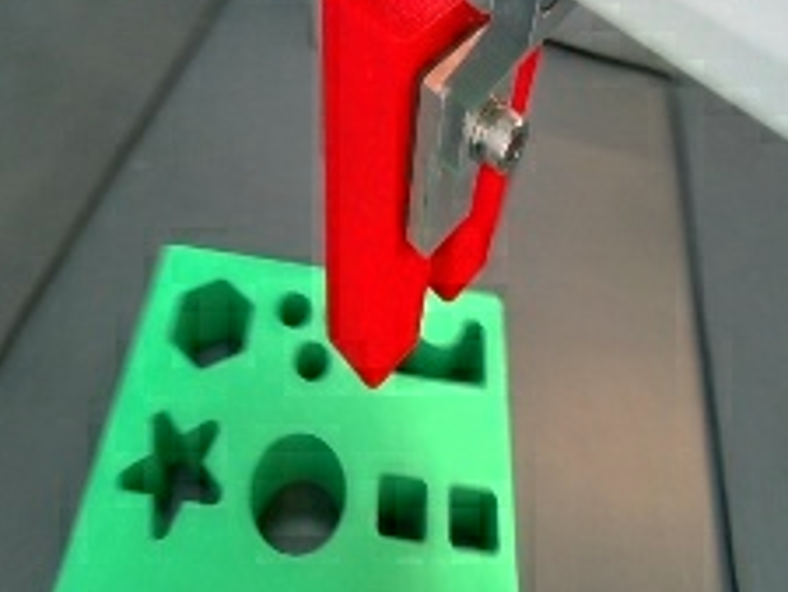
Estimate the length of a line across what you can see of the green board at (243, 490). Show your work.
Physical size ≈ 23.1 cm
Edges: (89, 490), (513, 490)
Size in pixels = 513 − 89 = 424 px
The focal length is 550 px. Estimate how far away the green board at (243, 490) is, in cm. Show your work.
Distance from the camera = focal length × physical size ÷ size in pixels = 550 × 23.1 ÷ 424 = 30.0 cm
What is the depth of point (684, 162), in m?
0.52
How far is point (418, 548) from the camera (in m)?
0.29
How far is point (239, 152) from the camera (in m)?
0.50
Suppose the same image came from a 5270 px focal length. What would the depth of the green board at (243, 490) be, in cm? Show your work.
Distance from the camera = focal length × physical size ÷ size in pixels = 5270 × 23.1 ÷ 424 = 287.1 cm
